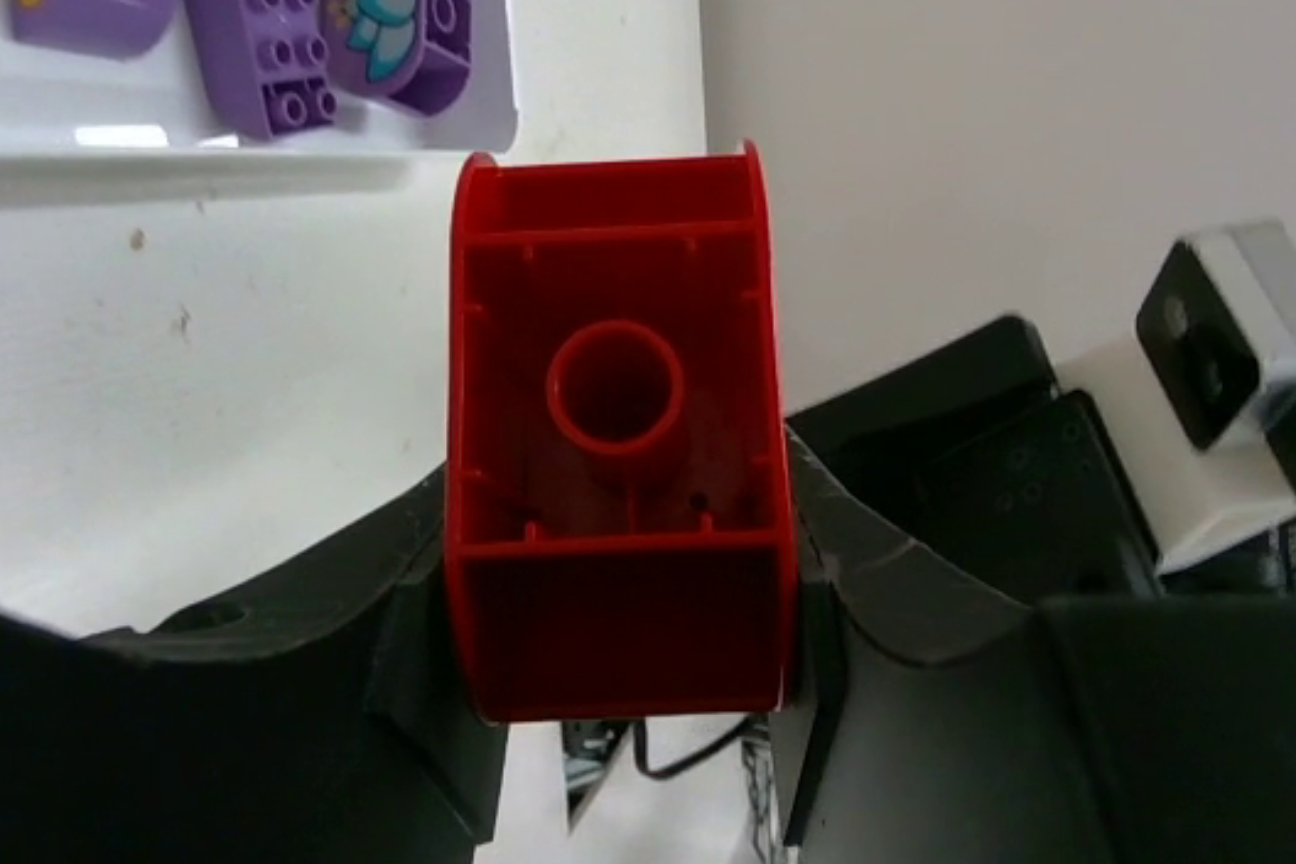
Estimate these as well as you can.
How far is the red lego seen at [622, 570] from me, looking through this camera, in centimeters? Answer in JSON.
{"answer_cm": 9.7}

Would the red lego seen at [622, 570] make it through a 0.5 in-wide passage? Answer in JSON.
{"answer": false}

